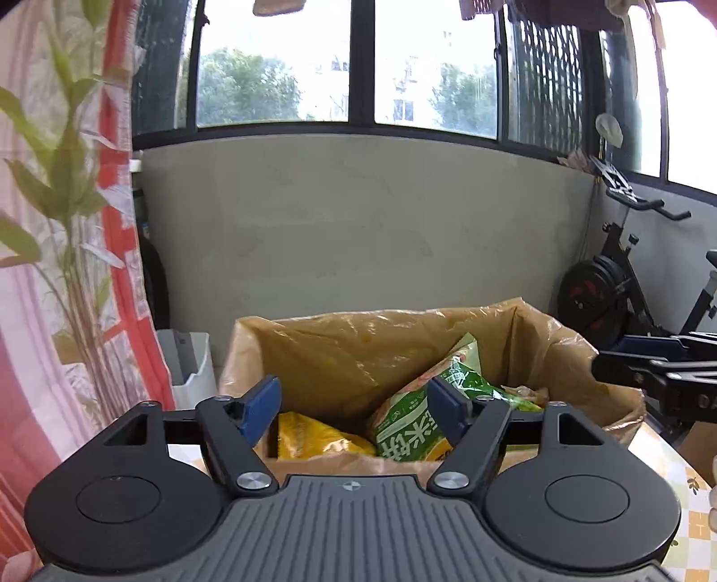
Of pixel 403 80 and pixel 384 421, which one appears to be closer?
pixel 384 421

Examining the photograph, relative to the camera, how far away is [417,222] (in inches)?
54.77

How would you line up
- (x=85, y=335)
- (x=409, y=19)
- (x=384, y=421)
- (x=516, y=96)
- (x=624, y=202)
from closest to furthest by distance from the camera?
(x=384, y=421) → (x=85, y=335) → (x=624, y=202) → (x=409, y=19) → (x=516, y=96)

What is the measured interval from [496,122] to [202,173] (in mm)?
1410

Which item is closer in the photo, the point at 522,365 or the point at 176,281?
the point at 522,365

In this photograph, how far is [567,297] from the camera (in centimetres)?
151.5

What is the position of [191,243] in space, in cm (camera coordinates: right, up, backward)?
(-64.2, 24.0, -121.2)

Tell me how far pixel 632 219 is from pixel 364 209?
127.7 centimetres

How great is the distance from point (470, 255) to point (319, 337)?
1.35m

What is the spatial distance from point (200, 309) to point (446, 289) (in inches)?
43.81

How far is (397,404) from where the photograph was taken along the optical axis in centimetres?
29.1

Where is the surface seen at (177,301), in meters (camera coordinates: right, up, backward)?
(-0.739, 0.012, -1.276)

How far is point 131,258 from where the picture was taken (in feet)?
1.83

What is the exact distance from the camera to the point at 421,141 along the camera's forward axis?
4.140 feet

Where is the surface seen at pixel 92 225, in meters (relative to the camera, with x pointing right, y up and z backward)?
(-0.431, 0.130, -0.419)

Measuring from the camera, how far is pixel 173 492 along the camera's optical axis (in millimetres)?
52

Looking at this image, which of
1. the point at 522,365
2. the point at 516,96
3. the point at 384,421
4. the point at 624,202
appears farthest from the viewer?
the point at 516,96

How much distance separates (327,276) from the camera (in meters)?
1.40

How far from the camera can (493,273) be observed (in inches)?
61.49

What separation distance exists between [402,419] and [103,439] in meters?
0.24

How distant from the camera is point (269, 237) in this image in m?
1.28

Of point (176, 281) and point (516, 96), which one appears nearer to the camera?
point (176, 281)

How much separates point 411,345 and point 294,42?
4.760ft
